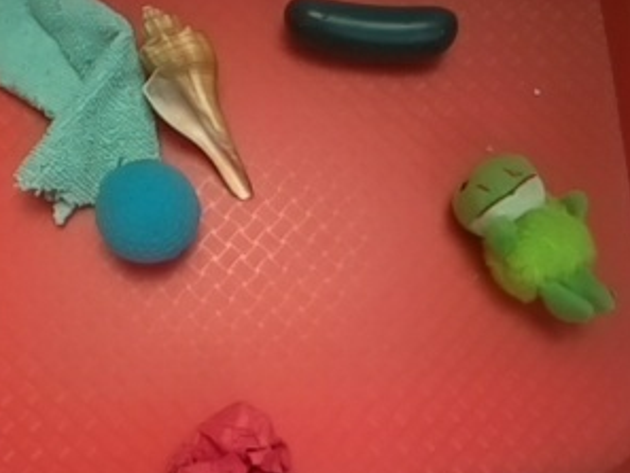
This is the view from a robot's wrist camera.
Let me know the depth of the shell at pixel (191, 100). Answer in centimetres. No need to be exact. Roughly 29 centimetres
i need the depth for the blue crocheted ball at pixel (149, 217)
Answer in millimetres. Roughly 262 millimetres
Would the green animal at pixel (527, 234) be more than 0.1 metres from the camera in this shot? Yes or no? Yes
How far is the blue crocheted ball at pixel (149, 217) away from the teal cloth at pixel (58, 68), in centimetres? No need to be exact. Roughly 9 centimetres
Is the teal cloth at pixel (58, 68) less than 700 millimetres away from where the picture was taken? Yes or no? Yes
